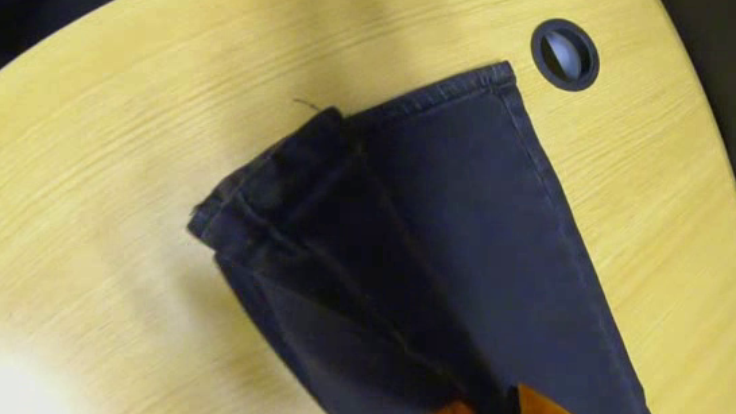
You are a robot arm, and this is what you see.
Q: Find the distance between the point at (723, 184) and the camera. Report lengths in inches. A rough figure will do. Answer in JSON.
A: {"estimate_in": 11}
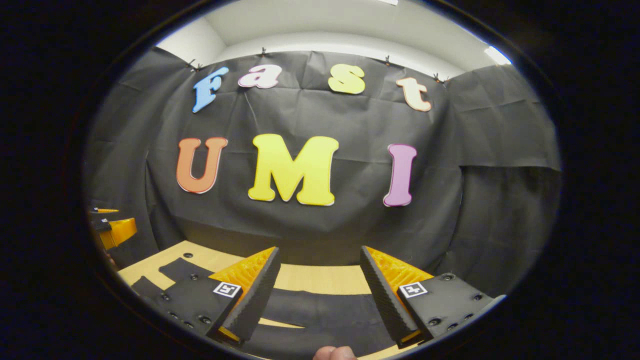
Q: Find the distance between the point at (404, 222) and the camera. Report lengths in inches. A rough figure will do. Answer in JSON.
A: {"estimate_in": 27}
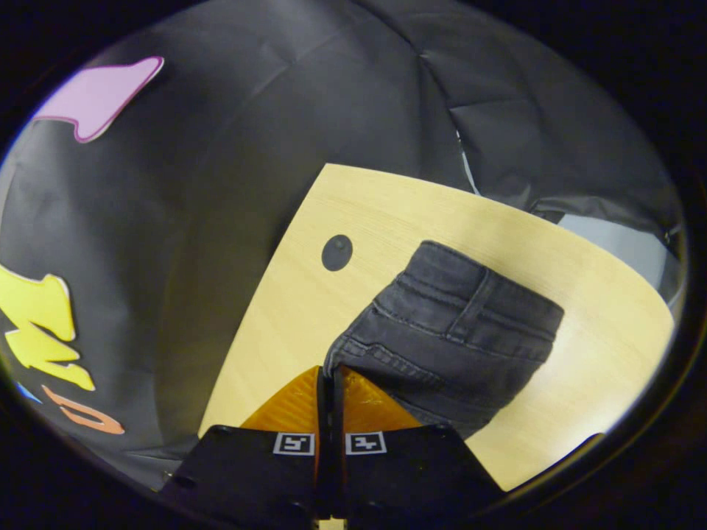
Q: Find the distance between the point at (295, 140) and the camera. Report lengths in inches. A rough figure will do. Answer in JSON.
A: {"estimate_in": 14}
